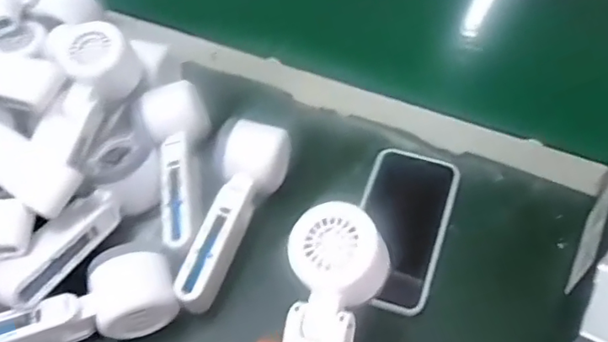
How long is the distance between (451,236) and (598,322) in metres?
0.141

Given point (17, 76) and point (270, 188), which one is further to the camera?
point (17, 76)

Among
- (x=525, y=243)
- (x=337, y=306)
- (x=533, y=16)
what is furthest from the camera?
(x=533, y=16)

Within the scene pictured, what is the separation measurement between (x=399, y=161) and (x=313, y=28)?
0.524m

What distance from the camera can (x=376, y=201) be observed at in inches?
19.18

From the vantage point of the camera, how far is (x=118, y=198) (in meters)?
0.478

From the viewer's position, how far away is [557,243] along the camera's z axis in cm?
46.2

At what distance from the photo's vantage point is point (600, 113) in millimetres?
788

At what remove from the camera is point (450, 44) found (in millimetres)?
872

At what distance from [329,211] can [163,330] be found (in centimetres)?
18.2

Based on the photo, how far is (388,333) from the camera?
0.417 metres

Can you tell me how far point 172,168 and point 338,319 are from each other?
0.210m

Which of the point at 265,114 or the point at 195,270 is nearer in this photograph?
the point at 195,270

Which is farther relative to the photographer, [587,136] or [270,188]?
[587,136]

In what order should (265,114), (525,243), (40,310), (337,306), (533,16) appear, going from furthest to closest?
(533,16)
(265,114)
(525,243)
(40,310)
(337,306)

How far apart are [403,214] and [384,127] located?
91 millimetres

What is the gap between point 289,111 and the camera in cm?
54.7

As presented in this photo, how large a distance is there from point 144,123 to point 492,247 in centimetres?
31.4

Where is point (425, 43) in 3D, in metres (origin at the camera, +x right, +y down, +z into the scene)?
(0.194, -0.204, 0.900)

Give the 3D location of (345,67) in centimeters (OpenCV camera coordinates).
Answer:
(7.3, -18.0, 99.0)

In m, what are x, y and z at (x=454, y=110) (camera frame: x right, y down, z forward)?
(0.249, -0.100, 0.931)

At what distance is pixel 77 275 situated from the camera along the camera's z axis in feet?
1.440

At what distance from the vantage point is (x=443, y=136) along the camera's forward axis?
1.739 feet
